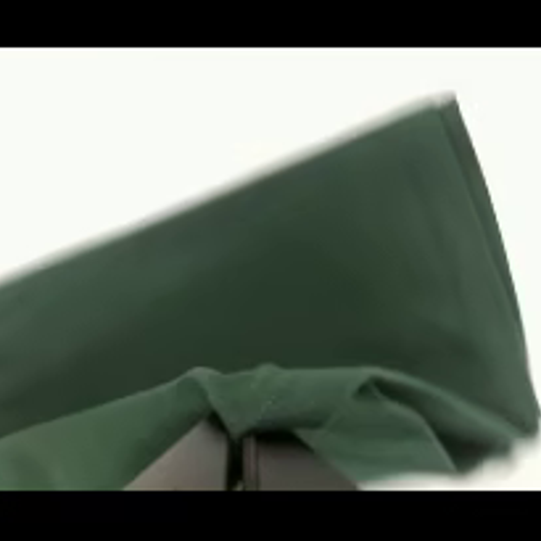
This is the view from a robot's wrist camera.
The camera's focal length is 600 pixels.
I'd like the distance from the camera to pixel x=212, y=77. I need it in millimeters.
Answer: 358 millimeters
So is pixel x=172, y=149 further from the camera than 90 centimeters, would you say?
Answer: No
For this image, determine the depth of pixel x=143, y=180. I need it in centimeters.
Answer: 37.3 centimeters
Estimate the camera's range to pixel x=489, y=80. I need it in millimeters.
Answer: 291 millimeters
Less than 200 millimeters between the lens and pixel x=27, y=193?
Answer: No
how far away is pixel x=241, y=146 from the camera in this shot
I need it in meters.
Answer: 0.344 meters
